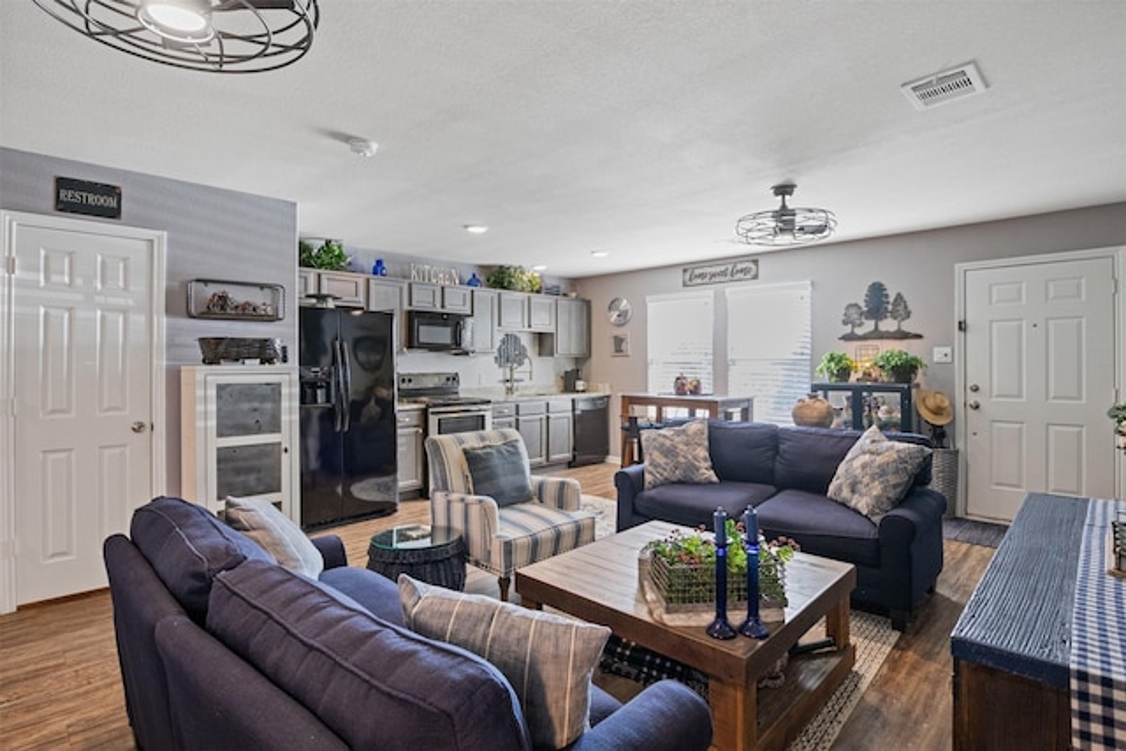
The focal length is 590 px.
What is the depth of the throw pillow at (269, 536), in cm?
202.1
